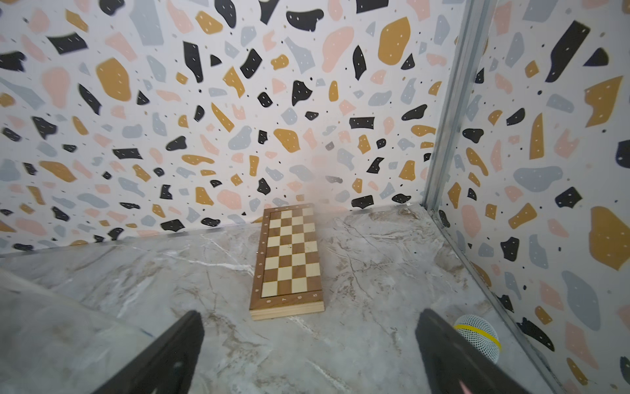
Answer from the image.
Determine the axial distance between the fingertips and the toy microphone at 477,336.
111 millimeters

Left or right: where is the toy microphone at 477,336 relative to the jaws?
Right

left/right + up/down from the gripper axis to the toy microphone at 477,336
Right by 206 millimeters / down by 180 millimeters

